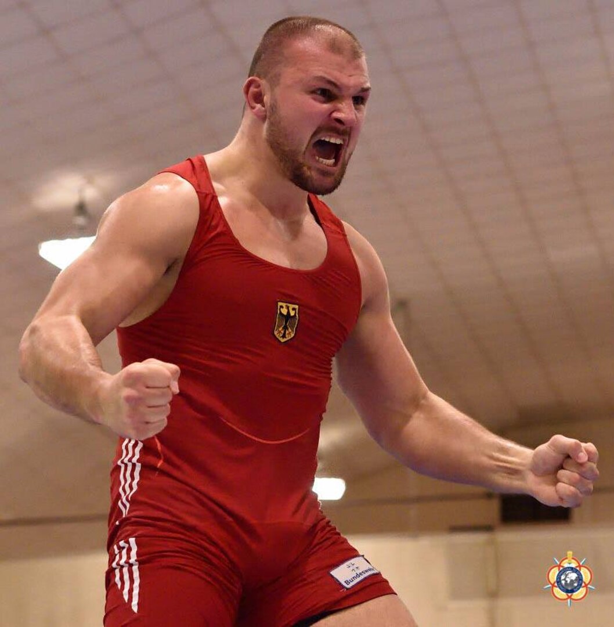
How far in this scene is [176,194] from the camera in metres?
2.47

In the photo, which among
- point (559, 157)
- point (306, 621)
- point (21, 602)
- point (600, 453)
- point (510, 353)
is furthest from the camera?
point (600, 453)

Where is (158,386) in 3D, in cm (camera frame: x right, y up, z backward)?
(-22, -11, -181)

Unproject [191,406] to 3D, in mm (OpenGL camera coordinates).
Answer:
(-235, -190, -2441)

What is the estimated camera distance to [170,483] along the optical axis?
240 centimetres

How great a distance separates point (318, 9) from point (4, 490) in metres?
10.6

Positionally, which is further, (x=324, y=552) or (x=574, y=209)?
(x=574, y=209)

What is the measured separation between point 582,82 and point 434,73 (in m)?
1.23

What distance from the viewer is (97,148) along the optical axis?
9805 millimetres

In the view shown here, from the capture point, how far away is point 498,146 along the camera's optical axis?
34.3 ft

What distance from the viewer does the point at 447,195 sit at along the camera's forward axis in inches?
453

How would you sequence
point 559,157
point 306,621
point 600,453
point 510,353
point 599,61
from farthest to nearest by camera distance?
point 600,453, point 510,353, point 559,157, point 599,61, point 306,621

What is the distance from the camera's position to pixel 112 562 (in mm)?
2365

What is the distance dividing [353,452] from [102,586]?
13.7m

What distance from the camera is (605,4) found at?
836cm

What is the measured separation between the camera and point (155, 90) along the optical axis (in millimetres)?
9055

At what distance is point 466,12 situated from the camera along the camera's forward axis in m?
8.34

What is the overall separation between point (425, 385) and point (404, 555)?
14.2ft

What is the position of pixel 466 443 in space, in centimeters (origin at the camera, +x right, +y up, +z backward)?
(37, -30, -280)

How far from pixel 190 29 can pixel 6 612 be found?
160 inches

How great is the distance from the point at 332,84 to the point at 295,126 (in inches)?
4.8

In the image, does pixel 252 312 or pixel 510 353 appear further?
pixel 510 353

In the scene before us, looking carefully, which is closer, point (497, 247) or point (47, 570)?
point (47, 570)
